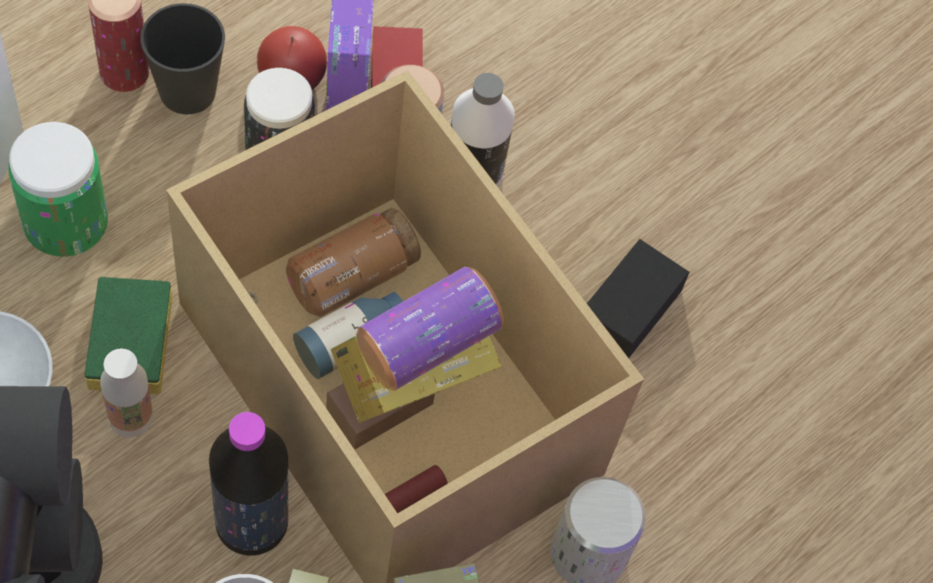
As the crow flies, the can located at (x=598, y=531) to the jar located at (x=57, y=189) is 0.61 m.
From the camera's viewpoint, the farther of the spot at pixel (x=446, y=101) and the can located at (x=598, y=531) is the spot at pixel (x=446, y=101).
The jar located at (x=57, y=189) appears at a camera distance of 1.69 m.
